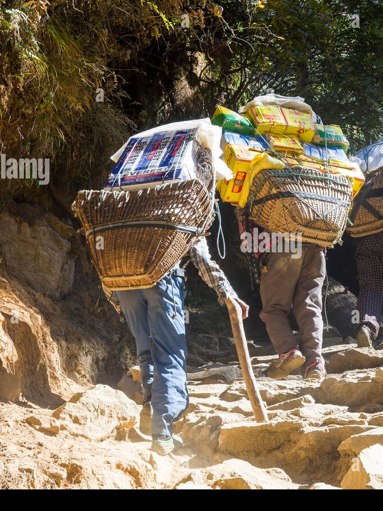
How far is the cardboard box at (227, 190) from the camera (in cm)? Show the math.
Endpoints: (232, 178), (232, 204)
True span ~ 21.8 cm
Apparent span = 204 - 178 = 26 px
Focal length ~ 600 px
Distance = focal length * true span / apparent span = 600 * 21.8 / 26 = 503.1 cm
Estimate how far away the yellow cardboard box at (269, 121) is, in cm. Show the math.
Endpoints: (250, 119), (285, 119)
True span ~ 30.6 cm
Apparent span = 285 - 250 = 35 px
Distance = focal length * true span / apparent span = 600 * 30.6 / 35 = 524.6 cm
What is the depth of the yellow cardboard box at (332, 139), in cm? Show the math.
Endpoints: (313, 137), (349, 145)
True span ~ 35.0 cm
Apparent span = sqrt((349 - 313)**2 + (145 - 137)**2) = 37 px
Distance = focal length * true span / apparent span = 600 * 35.0 / 37 = 567.6 cm
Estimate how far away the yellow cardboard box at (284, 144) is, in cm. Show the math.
Endpoints: (265, 138), (303, 148)
True span ~ 35.3 cm
Apparent span = sqrt((303 - 265)**2 + (148 - 138)**2) = 39 px
Distance = focal length * true span / apparent span = 600 * 35.3 / 39 = 543.1 cm
